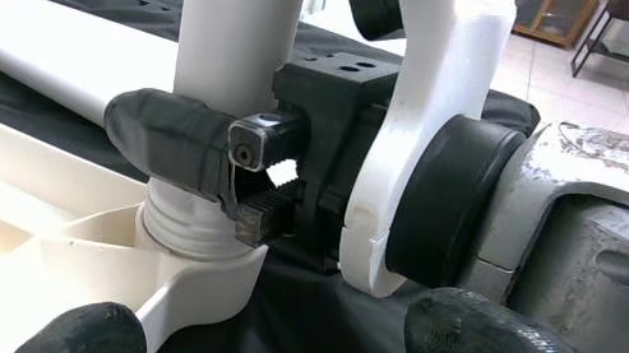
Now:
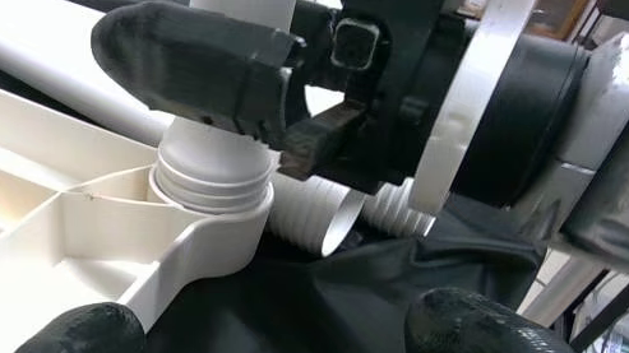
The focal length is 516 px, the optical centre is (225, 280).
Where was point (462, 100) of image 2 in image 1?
moved
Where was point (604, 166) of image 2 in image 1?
moved
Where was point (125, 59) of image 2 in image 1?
moved
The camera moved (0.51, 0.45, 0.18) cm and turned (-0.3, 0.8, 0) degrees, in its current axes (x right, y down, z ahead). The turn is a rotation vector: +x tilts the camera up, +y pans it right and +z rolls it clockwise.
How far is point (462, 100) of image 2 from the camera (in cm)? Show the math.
Match in image 1: it moved, so can't triangulate
Estimated depth ≈ 11.8 cm
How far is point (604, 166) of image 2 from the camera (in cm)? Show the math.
Match in image 1: it moved, so can't triangulate
Estimated depth ≈ 11.4 cm
